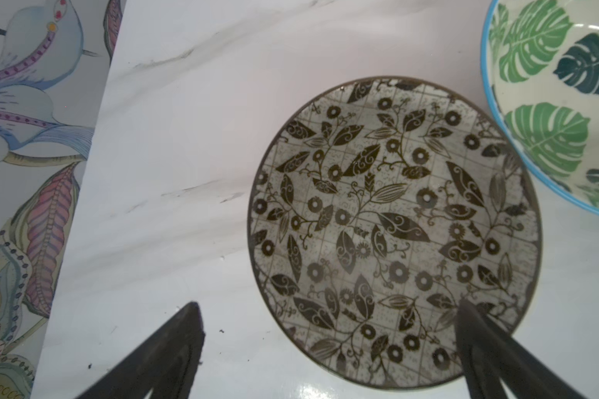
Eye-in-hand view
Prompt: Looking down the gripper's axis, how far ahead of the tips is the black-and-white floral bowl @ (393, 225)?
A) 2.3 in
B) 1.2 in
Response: A

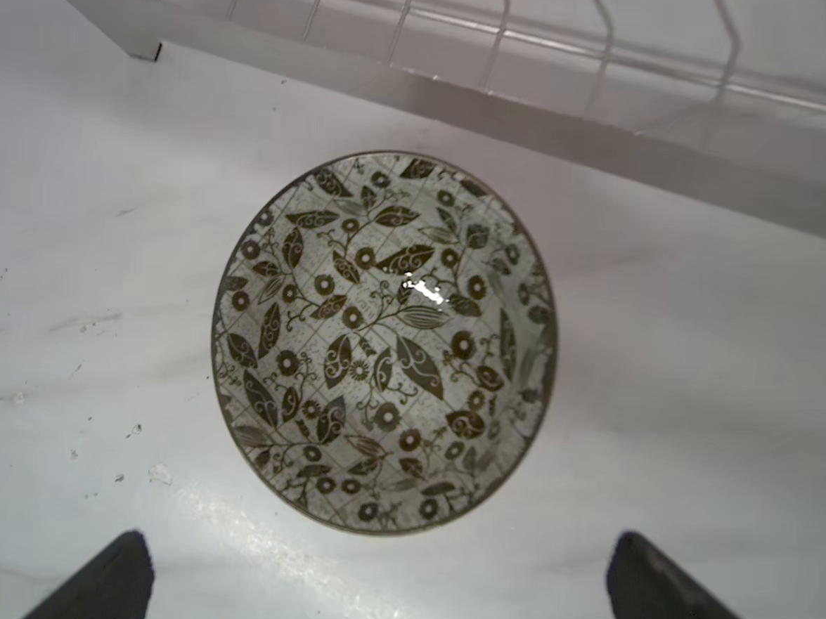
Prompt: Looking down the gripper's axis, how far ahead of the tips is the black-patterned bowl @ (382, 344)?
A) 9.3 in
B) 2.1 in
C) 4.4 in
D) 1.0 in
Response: C

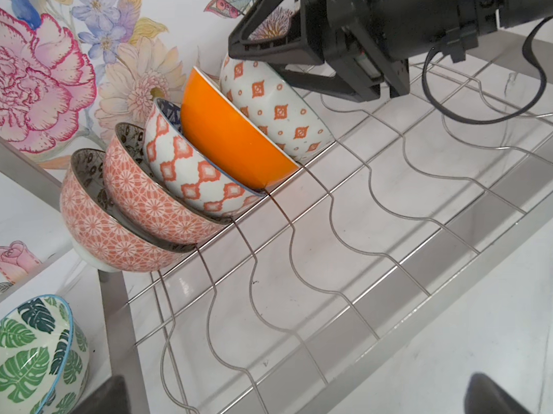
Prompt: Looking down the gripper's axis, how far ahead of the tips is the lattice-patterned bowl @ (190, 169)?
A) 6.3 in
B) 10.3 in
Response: A

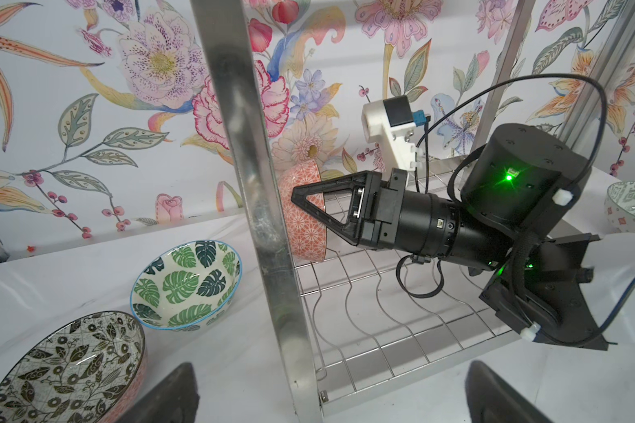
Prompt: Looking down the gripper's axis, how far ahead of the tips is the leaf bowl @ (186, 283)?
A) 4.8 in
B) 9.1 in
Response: B

